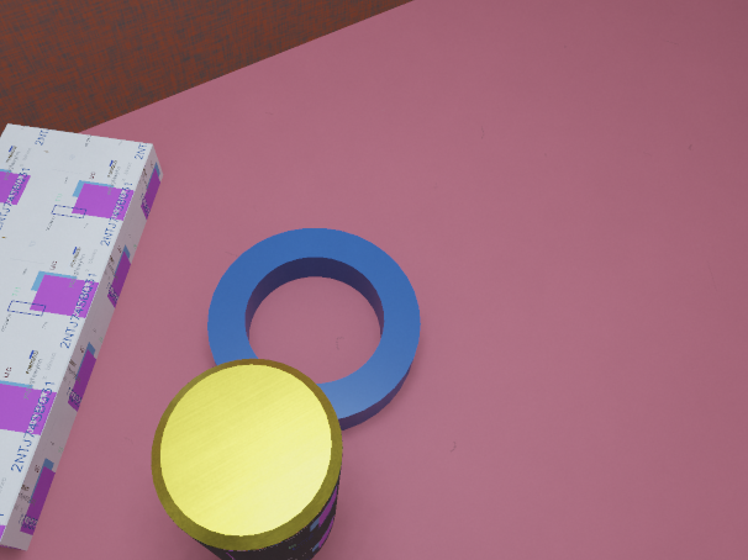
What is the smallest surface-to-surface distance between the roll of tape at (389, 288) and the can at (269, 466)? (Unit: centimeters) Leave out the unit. 0.5
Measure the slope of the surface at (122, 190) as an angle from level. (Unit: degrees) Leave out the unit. 0
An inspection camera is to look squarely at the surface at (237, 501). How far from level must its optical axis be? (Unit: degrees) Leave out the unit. 90
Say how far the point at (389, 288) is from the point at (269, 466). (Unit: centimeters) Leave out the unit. 16.4
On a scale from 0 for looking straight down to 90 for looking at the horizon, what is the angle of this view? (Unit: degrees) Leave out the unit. 29
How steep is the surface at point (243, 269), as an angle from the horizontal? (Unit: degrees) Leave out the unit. 0
